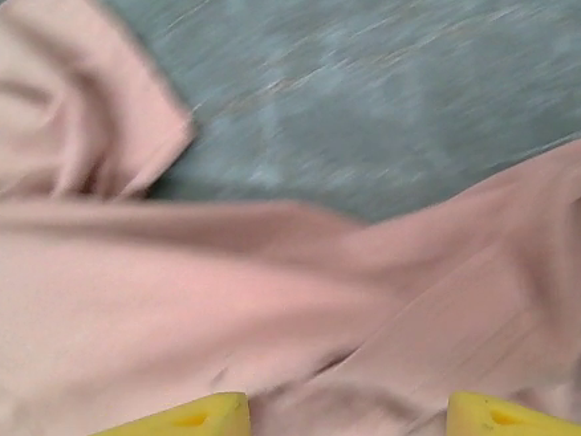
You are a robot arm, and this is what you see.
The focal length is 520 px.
1. Is the spot at (76, 202) nearer the camera than the spot at (556, 432), or is it the reverse?
[a] the spot at (76, 202)
[b] the spot at (556, 432)
b
2. Compared with the spot at (37, 8), is the spot at (227, 80) closer to the camera?
[a] No
[b] Yes
b
3. I'd like the distance from the camera to the spot at (504, 126).
[a] 0.109 meters
[b] 0.060 meters
[c] 0.201 meters
[d] 0.370 meters
c
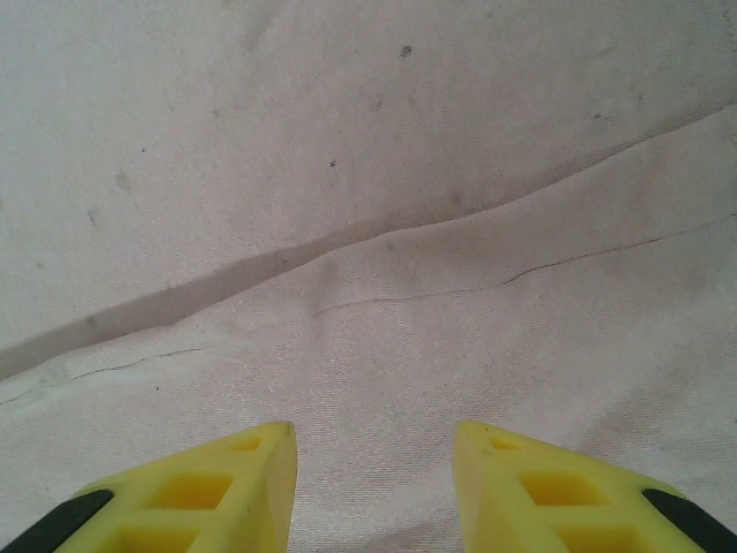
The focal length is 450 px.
4. Compared with the spot at (366, 91), is the spot at (147, 239) closer to the camera?
[a] Yes
[b] No
b
5. I'd like the distance from the camera to the spot at (477, 93).
[a] 0.139 meters
[b] 0.238 meters
a
